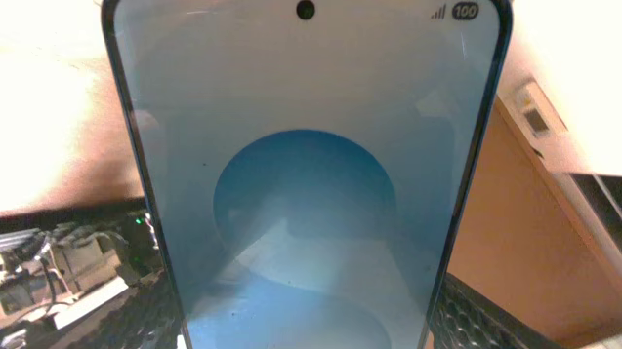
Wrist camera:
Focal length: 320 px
Prompt: Q: distance between the spot at pixel column 355, row 138 and the spot at pixel column 563, row 304? [centimeters]
Response: 108.9 cm

Prompt: Which of the spot at pixel column 73, row 45 and the spot at pixel column 563, row 304 is at the front, depth-wise?
Response: the spot at pixel column 73, row 45

Prompt: Camera distance of the spot at pixel column 187, row 307? [centimeters]
Response: 9.2 cm

Prompt: For the log: distance between the spot at pixel column 187, row 307 and the spot at pixel column 73, row 45? [centimeters]
Response: 19.7 cm

Prompt: What's the range from the camera to the spot at pixel column 281, row 108? [centimeters]
Response: 6.9 cm

